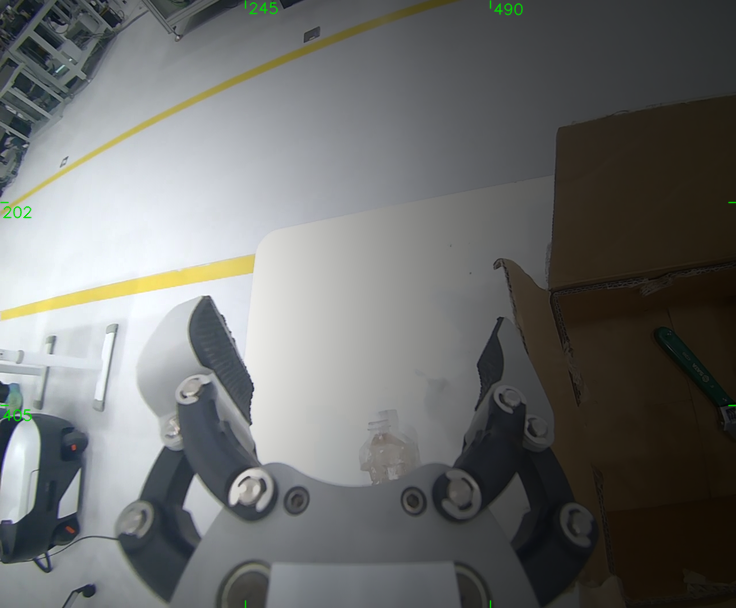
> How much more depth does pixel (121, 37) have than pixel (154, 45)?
0.43 m.
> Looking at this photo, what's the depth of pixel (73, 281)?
1.81 m.
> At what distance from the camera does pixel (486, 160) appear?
1.11 m.
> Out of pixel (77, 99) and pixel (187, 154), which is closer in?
Pixel (187, 154).
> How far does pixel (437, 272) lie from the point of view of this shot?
0.42 m.
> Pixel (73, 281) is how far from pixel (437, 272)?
2.54 m.
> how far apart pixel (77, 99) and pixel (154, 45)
1.25 m.
